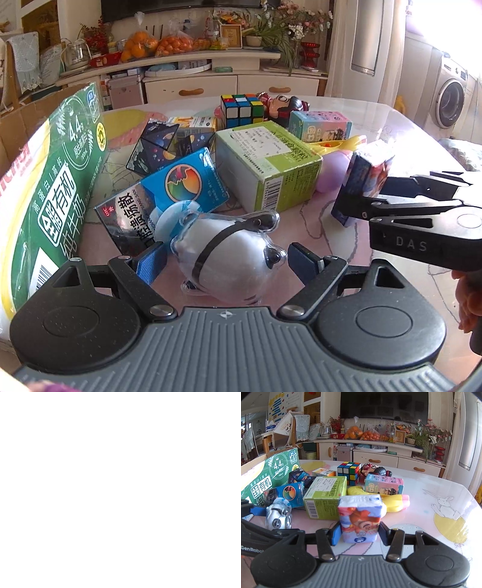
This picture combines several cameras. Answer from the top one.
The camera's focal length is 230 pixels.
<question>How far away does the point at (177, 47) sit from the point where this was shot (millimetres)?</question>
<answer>About 1004 mm from the camera.</answer>
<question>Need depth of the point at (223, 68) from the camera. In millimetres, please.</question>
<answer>Approximately 1123 mm.</answer>
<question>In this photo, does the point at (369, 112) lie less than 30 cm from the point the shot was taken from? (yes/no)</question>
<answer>no</answer>
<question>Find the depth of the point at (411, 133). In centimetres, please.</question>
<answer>Maybe 31.2 cm.</answer>
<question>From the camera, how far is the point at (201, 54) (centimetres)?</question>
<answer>It's about 103.7 cm away.</answer>
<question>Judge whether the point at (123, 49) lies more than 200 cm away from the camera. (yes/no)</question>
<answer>no</answer>
